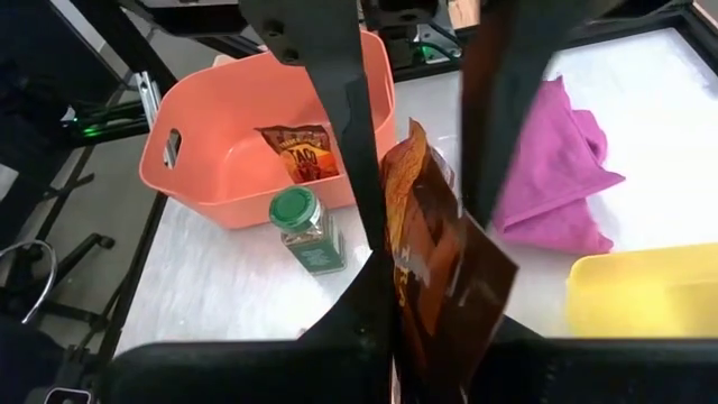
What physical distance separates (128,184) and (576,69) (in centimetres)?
206.0

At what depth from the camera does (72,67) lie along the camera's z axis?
6.581ft

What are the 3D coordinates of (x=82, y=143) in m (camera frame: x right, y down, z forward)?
(-0.508, -0.107, 0.645)

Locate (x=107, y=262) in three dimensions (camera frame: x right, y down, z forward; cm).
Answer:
(-116.4, 26.7, 162.1)

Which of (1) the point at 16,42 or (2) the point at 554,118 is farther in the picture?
(1) the point at 16,42

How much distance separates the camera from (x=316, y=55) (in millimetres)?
94

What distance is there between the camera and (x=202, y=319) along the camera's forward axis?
0.40 m

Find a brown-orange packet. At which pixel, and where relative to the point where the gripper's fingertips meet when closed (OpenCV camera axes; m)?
(432, 269), offset (0.003, -0.005, -0.036)

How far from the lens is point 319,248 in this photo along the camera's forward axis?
349mm

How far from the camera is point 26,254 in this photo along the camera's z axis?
169.0cm

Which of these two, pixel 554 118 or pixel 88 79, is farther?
pixel 88 79

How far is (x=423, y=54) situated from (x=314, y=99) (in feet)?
0.58

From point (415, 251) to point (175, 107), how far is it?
45.6cm

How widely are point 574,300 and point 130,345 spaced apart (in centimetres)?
46.2

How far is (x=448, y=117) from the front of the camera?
48.0 cm

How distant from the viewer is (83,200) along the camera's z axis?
1882 millimetres

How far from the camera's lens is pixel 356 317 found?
0.07 meters

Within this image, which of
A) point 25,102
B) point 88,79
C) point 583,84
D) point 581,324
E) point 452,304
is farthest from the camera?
point 88,79
